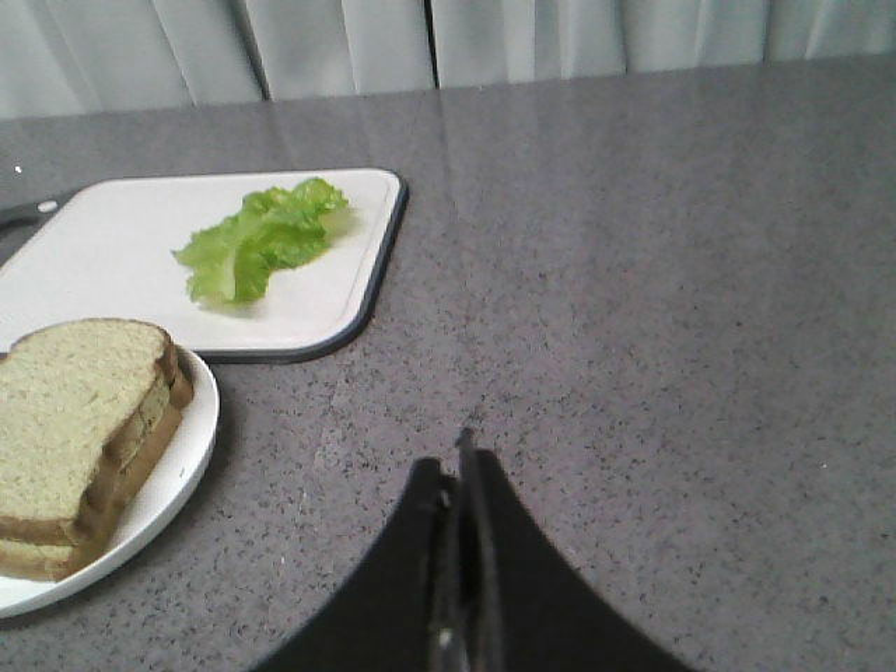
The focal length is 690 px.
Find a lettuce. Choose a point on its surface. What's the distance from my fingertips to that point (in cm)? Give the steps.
Where the fingertips would meet: pixel (461, 508), depth ~ 11.7 cm
Lettuce: pixel (262, 242), depth ~ 50.7 cm
Forward = object depth - fingertip depth = 50.7 - 11.7 = 39.0 cm
Right of the fingertips ~ -13.6 cm
Down from the fingertips ~ -8.8 cm
Distance = sqrt(forward**2 + right**2 + down**2) = sqrt(39.0**2 + (-13.6)**2 + (-8.8)**2) = 42.2 cm
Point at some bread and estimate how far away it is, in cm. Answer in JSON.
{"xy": [70, 422], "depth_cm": 35.4}
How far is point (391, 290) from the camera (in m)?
0.475
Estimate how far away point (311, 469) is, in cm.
36.3
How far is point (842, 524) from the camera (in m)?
0.306
